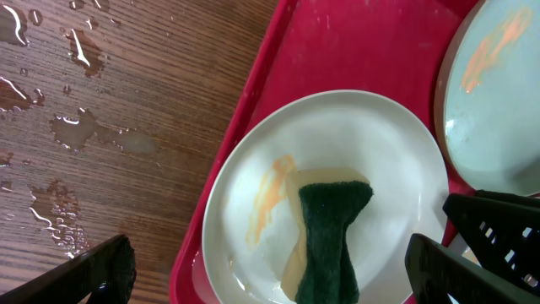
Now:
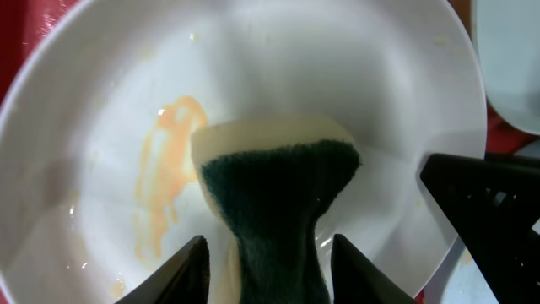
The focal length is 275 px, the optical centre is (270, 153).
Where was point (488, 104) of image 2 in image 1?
[465, 177]
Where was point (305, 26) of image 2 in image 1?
[363, 133]
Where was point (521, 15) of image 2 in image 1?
[478, 129]
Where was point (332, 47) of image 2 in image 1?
[375, 143]
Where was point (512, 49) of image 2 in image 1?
[476, 146]
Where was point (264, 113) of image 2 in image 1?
[339, 174]
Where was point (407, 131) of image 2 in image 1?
[415, 189]
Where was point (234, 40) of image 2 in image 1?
[329, 138]
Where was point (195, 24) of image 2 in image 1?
[313, 131]
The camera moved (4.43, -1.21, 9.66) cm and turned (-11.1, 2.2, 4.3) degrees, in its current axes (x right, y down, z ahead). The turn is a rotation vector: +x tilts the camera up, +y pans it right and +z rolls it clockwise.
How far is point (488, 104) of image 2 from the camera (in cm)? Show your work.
In image 1: (465, 177)
Lens distortion: small
With the camera's turn undone = (465, 177) rotated by (11.1, -2.2, -4.3) degrees = (450, 110)
Parallax in x = 450 − 488 = -38 px
Pixels from centre = 450 − 270 = 180 px
Depth = (focal length × move right − pixels from centre × move ahead) / parallax = (275 × 4.43 − 180 × 9.66) / (-38) = (1218.25 − 1738.8) / (-38) = -520.55 / (-38) = 13.7 cm
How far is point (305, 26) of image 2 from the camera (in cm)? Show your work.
In image 1: (363, 133)
Lens distortion: small
With the camera's turn undone = (363, 133) rotated by (11.1, -2.2, -4.3) degrees = (351, 72)
Parallax in x = 351 − 305 = 46 px
Pixels from centre = 351 − 270 = 81 px
Depth = (focal length × move right − pixels from centre × move ahead) / parallax = (275 × 4.43 − 81 × 9.66) / 46 = (1218.25 − 782.46) / 46 = 435.79 / 46 = 9.5 cm
